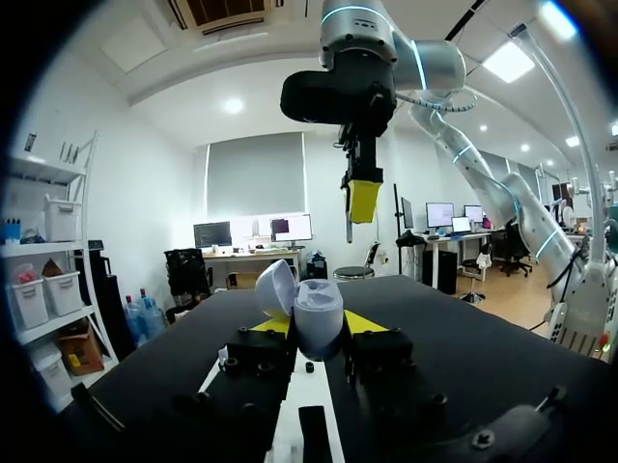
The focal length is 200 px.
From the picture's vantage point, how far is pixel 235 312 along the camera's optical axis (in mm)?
457

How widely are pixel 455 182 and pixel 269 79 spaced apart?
322.1cm

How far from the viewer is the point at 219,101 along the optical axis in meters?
1.701

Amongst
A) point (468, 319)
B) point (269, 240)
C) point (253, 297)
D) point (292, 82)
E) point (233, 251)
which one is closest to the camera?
point (292, 82)

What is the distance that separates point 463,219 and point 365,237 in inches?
58.68

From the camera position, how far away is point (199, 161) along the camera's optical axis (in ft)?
9.013

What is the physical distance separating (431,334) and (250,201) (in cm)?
287.1

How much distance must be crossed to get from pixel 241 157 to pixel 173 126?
3.935 feet

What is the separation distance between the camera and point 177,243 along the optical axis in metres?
2.340

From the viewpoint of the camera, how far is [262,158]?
2.814m

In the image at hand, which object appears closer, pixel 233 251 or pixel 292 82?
pixel 292 82

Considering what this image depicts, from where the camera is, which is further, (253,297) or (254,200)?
(254,200)

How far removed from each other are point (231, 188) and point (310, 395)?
3.047 m

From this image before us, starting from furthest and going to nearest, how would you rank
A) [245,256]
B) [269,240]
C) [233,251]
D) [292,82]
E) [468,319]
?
1. [269,240]
2. [233,251]
3. [245,256]
4. [468,319]
5. [292,82]

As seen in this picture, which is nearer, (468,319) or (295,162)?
(468,319)

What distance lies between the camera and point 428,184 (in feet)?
9.282

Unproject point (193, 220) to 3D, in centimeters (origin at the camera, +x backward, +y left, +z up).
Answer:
(-275.2, 195.3, 23.5)

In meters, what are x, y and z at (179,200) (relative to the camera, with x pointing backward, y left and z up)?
(-2.406, 2.009, 0.509)

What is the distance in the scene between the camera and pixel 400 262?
237.2 centimetres

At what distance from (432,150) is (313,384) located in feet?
11.846

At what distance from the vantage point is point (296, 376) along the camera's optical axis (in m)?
0.211

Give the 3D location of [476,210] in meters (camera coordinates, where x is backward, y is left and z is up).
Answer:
(-2.730, -2.739, 0.428)

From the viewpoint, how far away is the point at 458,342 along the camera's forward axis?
8.91 inches
